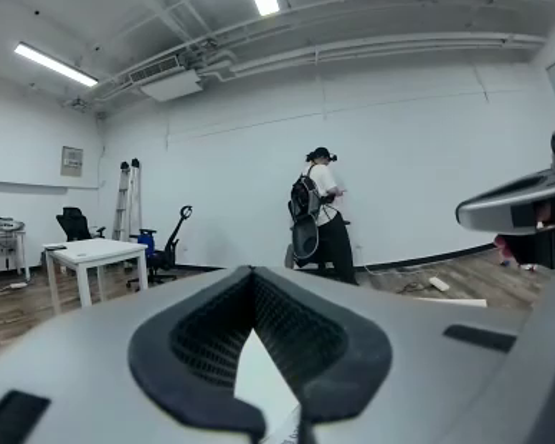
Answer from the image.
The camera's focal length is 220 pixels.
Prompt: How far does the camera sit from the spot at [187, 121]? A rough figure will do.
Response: 3.03 m

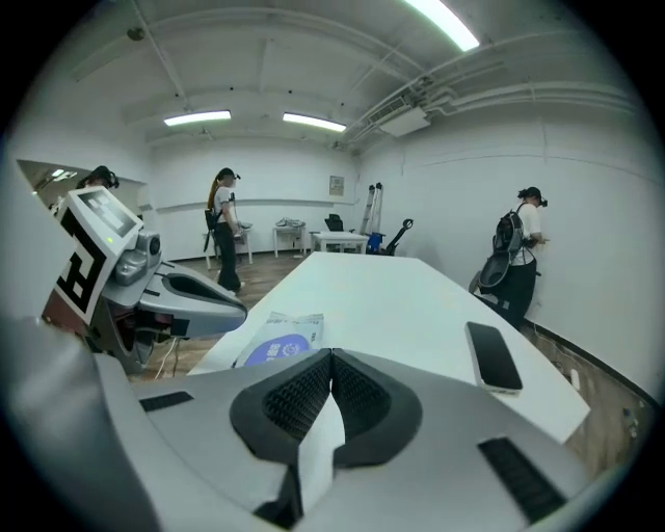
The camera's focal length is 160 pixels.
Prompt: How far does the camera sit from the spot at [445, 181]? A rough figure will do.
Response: 2.10 m

